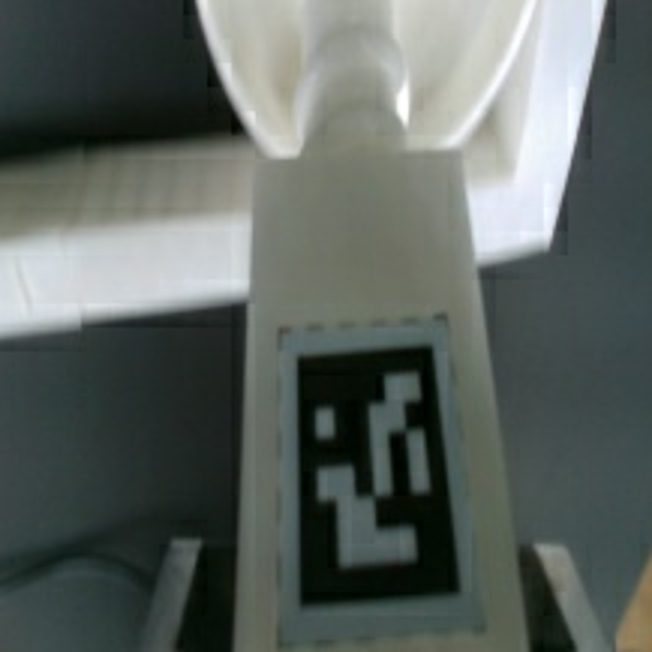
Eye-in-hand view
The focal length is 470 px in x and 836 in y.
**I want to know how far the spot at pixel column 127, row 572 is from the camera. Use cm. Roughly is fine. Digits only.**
26

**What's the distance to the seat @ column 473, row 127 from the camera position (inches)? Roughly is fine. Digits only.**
6

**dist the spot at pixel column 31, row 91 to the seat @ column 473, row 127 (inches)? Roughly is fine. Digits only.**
6

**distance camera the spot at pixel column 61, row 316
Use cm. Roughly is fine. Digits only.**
16

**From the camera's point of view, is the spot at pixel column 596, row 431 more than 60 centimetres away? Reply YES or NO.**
NO

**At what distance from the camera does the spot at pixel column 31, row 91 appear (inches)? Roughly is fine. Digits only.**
6

